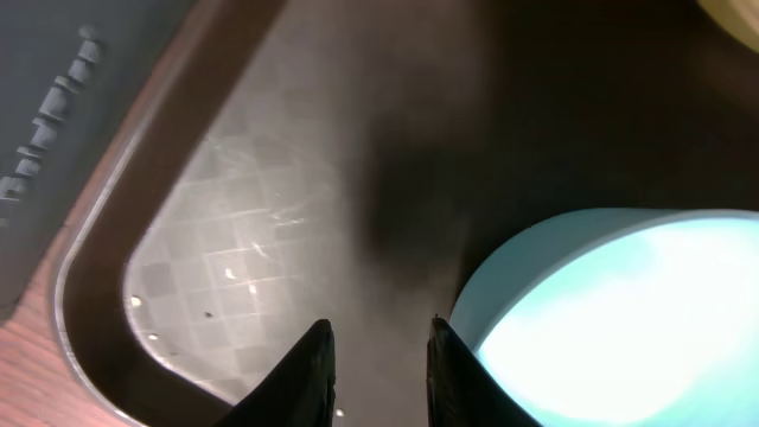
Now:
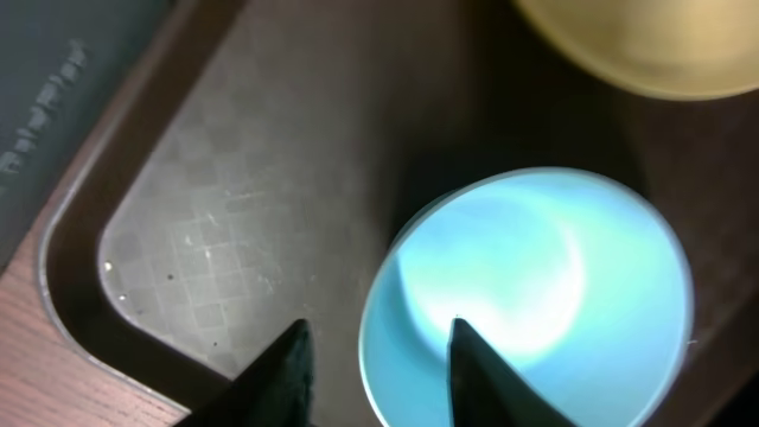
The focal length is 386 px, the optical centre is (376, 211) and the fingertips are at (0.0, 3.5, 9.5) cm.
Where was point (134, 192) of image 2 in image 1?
[165, 215]
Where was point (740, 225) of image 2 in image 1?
out of view
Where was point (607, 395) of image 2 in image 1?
out of view
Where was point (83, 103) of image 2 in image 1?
[100, 107]
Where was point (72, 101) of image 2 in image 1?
[85, 102]
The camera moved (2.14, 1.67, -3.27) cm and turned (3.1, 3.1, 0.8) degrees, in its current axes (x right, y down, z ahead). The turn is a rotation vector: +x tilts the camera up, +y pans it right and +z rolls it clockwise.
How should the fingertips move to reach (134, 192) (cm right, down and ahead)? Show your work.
Match in image 1: (165, 215)
Lens distortion: small
With the camera's turn undone = (165, 215) rotated by (-3.1, -3.1, -0.8) degrees = (137, 240)
Parallax in y = 240 − 192 = 48 px
Pixels from centre = 240 − 211 = 29 px
Depth = (focal length × move down − pixels from centre × move ahead) ÷ parallax = (386 × 1.67 − 29 × (-3.27)) ÷ 48 = (644.62 − (-94.83)) ÷ 48 = 739.45 ÷ 48 = 15.4 cm
Right of the camera = (x − centre x) × depth ÷ focal length = (134 − 376) × 15.4 ÷ 386 = -9.7 cm
Down from the camera = (y − centre y) × depth ÷ focal length = (192 − 211) × 15.4 ÷ 386 = -0.8 cm
Offset = (right, down, depth) − fingertips = (-9.7, -0.8, 15.4) − (0.0, 3.5, 9.5) = (-9.7, -4.3, 5.9) cm
Between the fingers? no
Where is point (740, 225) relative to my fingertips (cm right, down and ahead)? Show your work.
Match in image 1: out of view, so can't triangulate
Depth ≈ 18.3 cm
Right of the camera ≈ 17.5 cm
Down from the camera ≈ 0.7 cm
Offset = (right, down, depth) − fingertips = (17.5, 0.7, 18.3) − (0.0, 3.5, 9.5) = (17.5, -2.8, 8.8) cm
Between the fingers? no
